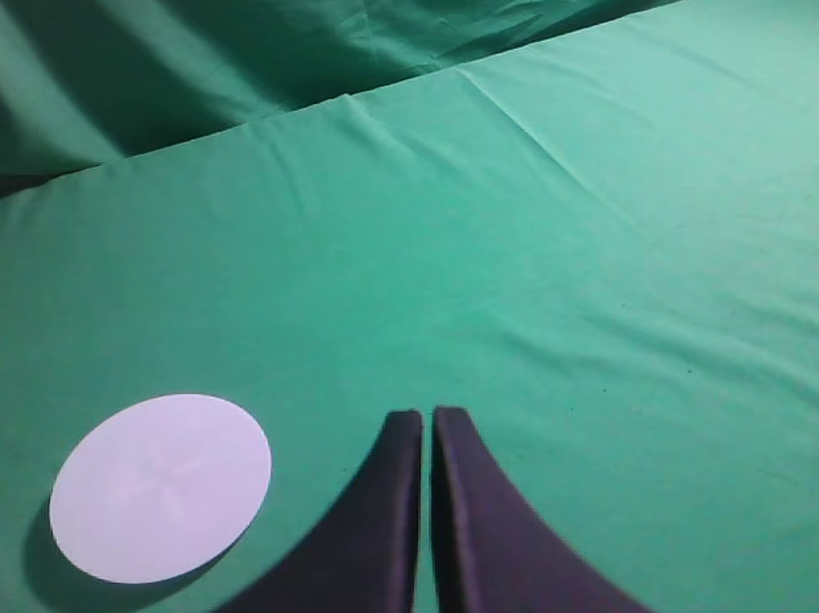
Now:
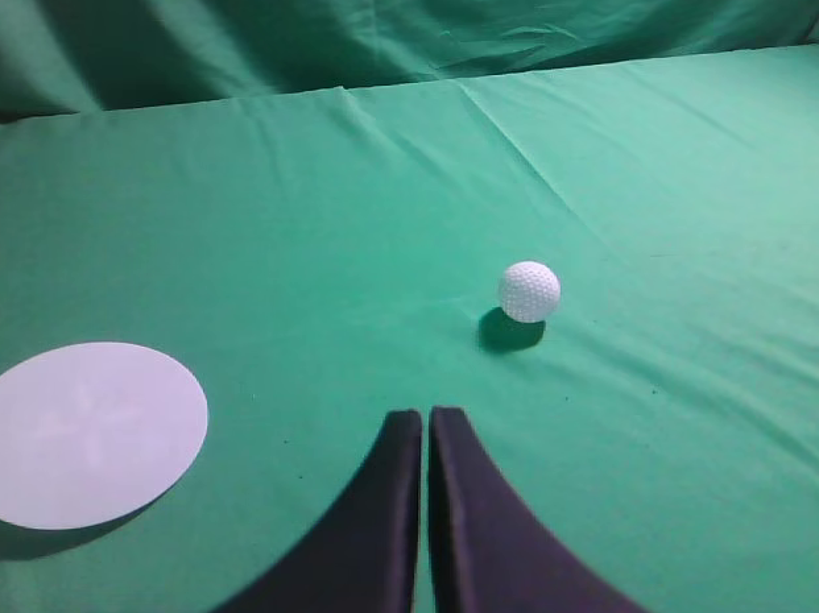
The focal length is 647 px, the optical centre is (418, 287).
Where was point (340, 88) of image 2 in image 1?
[345, 96]
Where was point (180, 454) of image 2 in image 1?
[250, 494]
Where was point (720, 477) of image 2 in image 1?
[763, 451]
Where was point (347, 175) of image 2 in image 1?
[364, 189]
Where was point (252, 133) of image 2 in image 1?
[267, 159]
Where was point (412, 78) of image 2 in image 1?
[414, 72]
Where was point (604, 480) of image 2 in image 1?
[649, 468]
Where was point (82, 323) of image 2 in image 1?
[142, 378]
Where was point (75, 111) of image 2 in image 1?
[100, 163]
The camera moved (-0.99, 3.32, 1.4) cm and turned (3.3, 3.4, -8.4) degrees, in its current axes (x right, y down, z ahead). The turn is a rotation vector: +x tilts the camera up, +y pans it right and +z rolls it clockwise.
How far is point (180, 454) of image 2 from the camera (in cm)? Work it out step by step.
Same point in image 1: (250, 494)
Lens distortion: small
Corrected for the turn = (250, 494) rotated by (-3.3, -3.4, 8.4) degrees = (172, 509)
Parallax in y = 509 − 454 = 55 px
Pixels from centre = 509 − 287 = 222 px
Depth = (focal length × move down − pixels from centre × move ahead) / parallax = (647 × 3.32 − 222 × 1.4) / 55 = (2148.04 − 310.8) / 55 = 1837.24 / 55 = 33.4 cm
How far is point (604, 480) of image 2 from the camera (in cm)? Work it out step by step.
Same point in image 1: (649, 468)
Lens distortion: small
Corrected for the turn = (649, 468) rotated by (-3.3, -3.4, 8.4) degrees = (579, 534)
Parallax in y = 534 − 480 = 54 px
Pixels from centre = 534 − 287 = 247 px
Depth = (focal length × move down − pixels from centre × move ahead) / parallax = (647 × 3.32 − 247 × 1.4) / 54 = (2148.04 − 345.8) / 54 = 1802.24 / 54 = 33.4 cm
